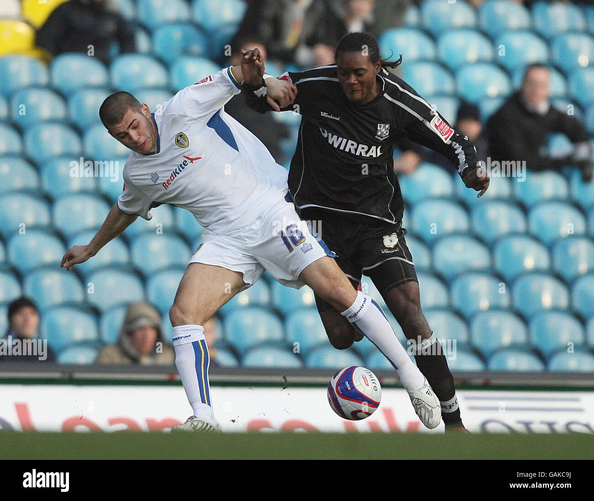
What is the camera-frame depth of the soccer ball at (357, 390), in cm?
784.4
